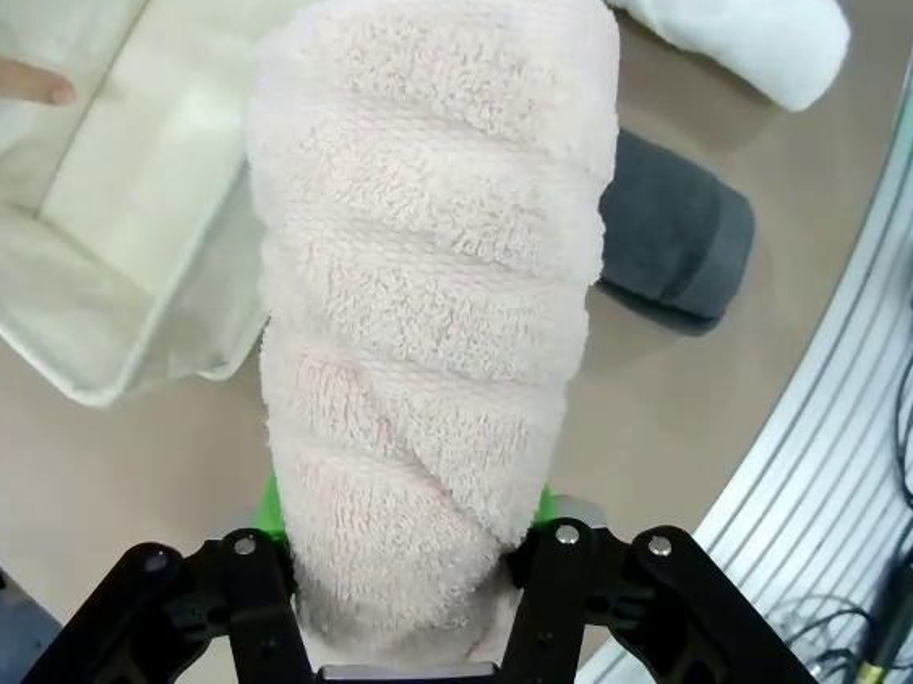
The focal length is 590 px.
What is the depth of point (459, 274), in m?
0.085
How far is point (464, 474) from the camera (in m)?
0.093
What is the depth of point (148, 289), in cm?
38.1
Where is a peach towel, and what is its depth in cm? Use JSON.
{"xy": [432, 279], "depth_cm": 8.5}
